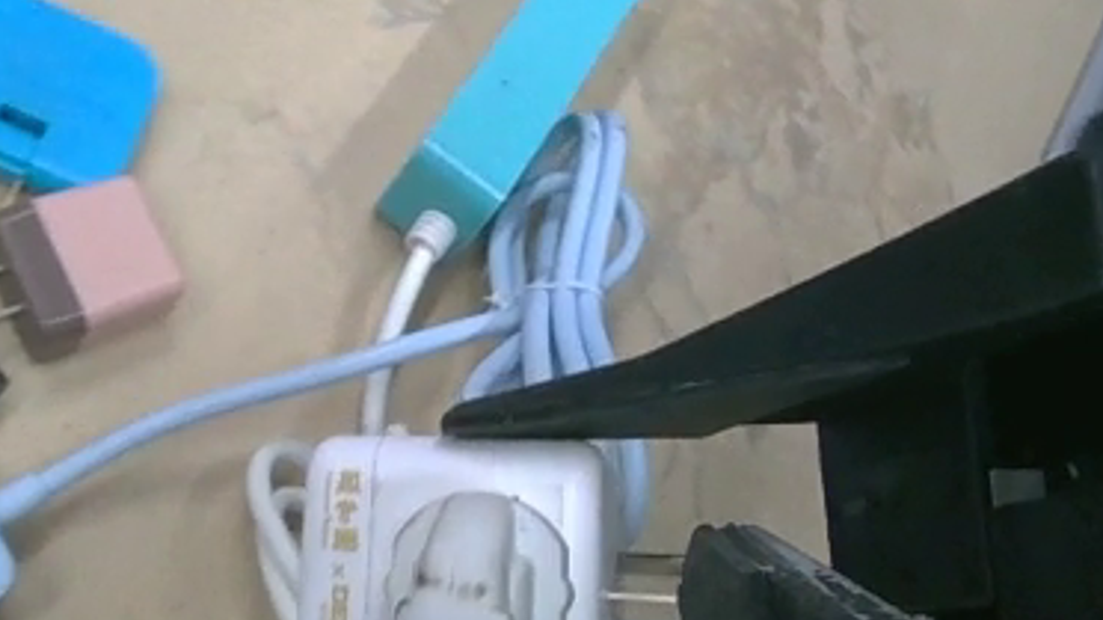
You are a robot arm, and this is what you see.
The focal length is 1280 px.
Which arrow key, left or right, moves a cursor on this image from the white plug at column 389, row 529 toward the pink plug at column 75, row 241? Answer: left
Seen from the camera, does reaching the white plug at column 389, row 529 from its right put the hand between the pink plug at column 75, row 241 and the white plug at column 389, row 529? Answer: no
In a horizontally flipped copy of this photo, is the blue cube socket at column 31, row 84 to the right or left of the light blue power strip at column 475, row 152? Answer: right
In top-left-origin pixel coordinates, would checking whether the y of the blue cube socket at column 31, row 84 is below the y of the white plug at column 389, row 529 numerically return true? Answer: yes
